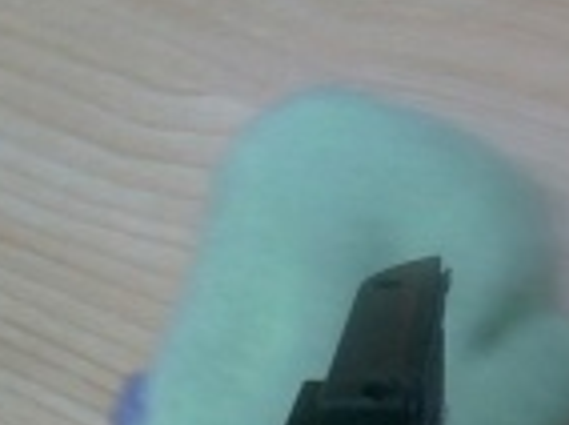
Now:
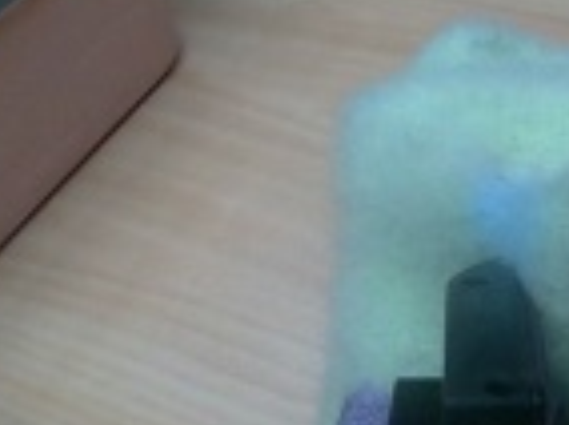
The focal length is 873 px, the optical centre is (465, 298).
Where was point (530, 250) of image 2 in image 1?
moved
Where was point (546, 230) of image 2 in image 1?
moved
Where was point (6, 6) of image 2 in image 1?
out of view
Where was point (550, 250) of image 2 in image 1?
moved
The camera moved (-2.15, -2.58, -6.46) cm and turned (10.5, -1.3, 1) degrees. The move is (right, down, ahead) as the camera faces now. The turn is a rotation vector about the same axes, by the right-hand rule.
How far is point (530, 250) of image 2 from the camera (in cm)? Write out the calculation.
Same point in image 1: it moved, so can't triangulate
Estimated depth ≈ 9.0 cm
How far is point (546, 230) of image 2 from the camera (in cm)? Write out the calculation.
Same point in image 1: it moved, so can't triangulate
Estimated depth ≈ 8.9 cm
